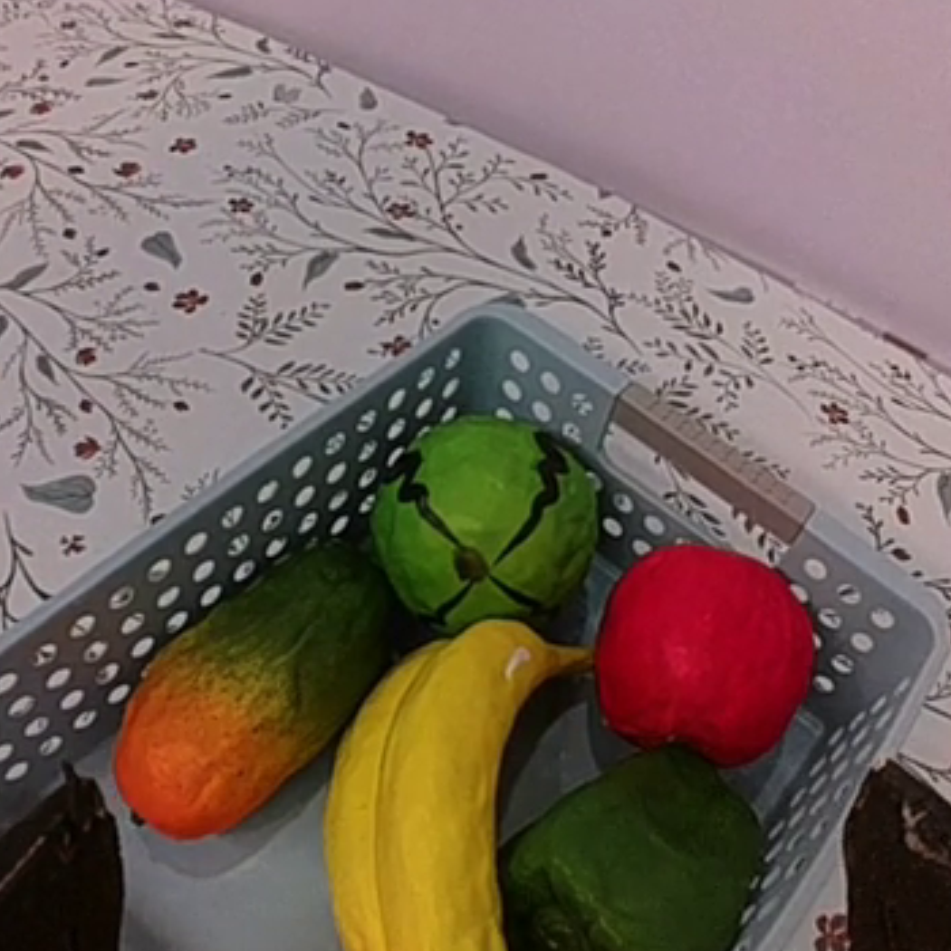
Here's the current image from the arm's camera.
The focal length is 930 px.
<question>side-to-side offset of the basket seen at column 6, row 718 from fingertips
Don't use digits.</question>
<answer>Left five inches</answer>
